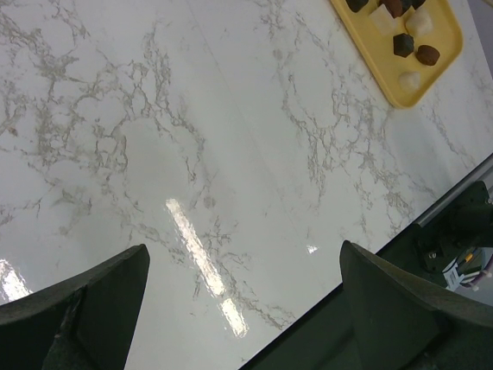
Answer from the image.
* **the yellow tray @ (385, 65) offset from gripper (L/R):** right: 20.0 cm
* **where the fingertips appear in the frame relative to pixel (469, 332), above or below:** above
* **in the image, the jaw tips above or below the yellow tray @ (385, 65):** below
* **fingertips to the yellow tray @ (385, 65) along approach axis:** 37.7 cm
